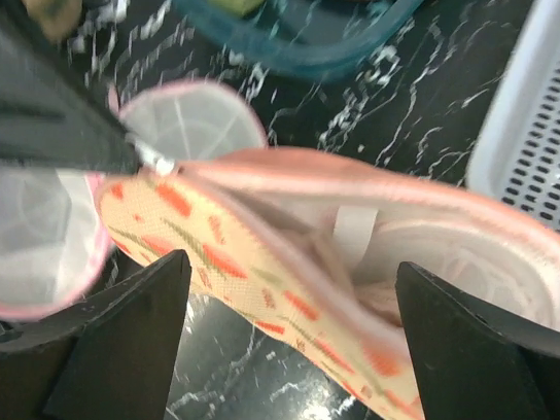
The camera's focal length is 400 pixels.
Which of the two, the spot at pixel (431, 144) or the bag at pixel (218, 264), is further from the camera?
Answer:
spot at pixel (431, 144)
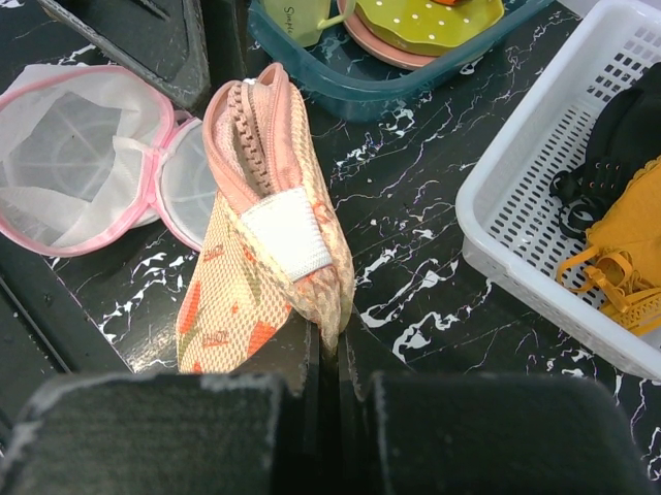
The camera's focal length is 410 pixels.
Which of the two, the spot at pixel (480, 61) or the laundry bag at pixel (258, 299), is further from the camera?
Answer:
spot at pixel (480, 61)
